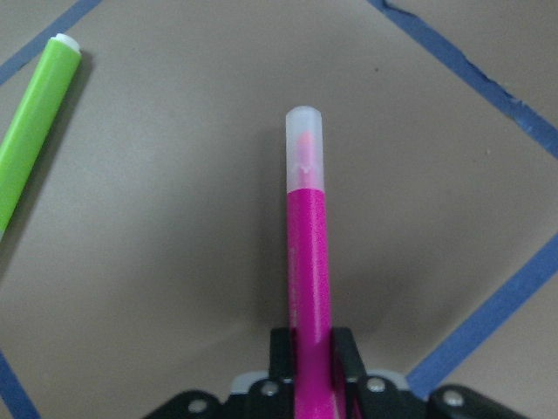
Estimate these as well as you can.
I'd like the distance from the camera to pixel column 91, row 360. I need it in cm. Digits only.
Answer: 17.2
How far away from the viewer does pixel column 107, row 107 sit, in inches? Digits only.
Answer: 7.8
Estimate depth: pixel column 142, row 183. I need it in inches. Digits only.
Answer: 7.4
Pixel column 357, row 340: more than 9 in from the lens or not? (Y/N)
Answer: N
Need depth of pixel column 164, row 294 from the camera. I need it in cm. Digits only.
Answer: 17.5
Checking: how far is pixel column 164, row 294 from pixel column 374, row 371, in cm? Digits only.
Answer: 9.1
